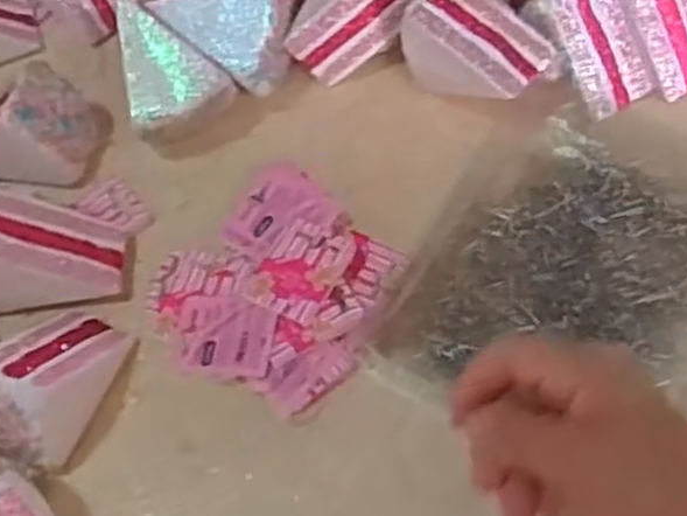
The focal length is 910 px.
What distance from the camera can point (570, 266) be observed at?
54.7 cm

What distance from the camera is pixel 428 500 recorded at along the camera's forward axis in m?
0.494

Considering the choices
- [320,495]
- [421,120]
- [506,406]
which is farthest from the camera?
[421,120]

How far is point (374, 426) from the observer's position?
513 millimetres

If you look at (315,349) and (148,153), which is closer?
(315,349)

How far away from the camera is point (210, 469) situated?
0.520m

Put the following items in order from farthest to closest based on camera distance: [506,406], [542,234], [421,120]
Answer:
[421,120]
[542,234]
[506,406]

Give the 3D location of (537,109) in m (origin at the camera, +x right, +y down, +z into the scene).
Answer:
(0.130, -0.100, 0.606)

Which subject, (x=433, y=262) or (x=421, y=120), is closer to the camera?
(x=433, y=262)

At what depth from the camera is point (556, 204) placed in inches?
22.39

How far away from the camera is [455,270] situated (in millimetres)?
556

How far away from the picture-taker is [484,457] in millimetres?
373

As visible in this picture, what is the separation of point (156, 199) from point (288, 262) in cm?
12.4

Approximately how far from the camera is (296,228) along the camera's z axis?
22.08 inches

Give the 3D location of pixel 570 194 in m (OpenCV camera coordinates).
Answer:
(0.145, -0.041, 0.575)

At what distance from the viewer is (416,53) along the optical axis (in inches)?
23.52

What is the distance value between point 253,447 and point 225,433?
0.061 feet

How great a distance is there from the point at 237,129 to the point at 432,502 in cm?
28.2

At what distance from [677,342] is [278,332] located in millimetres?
235

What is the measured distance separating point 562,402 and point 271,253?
252mm

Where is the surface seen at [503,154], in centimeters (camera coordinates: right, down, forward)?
(10.5, -6.8, 59.5)

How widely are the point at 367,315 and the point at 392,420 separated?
0.230 ft

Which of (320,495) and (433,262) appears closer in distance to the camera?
(320,495)
